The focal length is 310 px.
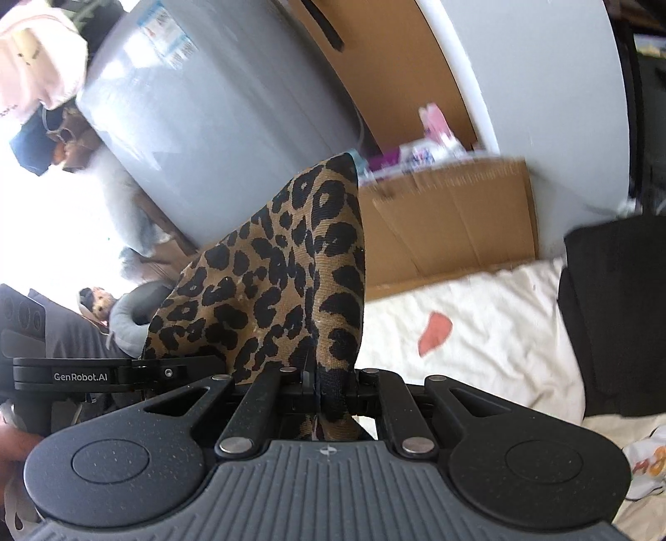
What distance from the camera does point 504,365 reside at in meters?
0.407

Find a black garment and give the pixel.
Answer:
(615, 316)

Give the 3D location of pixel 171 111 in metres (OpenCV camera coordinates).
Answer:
(-0.318, -0.341, 0.492)

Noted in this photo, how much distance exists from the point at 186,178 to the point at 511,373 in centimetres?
74.6

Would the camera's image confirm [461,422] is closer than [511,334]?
Yes

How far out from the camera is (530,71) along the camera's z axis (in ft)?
0.886

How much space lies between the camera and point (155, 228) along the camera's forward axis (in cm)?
77.1

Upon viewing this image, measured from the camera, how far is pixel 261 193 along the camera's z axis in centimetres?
62.2

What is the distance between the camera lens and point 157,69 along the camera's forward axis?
0.420m

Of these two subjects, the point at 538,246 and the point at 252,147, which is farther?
the point at 252,147

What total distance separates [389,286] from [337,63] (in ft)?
1.795

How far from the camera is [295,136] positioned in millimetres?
556

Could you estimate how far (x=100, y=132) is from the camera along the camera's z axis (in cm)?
54.7

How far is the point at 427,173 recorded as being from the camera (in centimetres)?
45.0

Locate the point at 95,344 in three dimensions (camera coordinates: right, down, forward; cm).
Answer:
(-70.3, 19.3, 71.5)

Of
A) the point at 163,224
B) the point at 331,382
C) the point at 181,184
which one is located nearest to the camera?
the point at 331,382

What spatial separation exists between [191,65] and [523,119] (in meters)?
0.559

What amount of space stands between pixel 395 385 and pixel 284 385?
34mm
